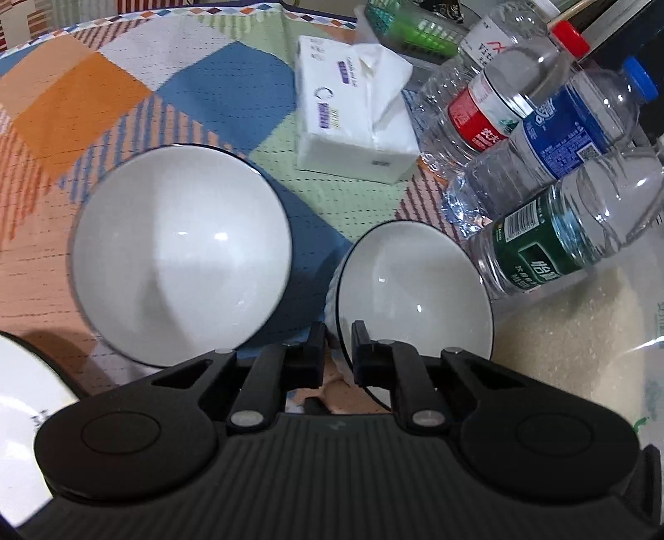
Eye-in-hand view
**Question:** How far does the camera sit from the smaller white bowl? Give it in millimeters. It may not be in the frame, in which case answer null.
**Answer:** 189 millimeters.

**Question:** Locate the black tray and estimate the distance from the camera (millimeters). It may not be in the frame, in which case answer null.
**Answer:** null

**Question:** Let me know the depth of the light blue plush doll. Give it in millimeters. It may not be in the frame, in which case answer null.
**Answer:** null

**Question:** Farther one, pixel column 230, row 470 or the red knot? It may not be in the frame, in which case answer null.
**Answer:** null

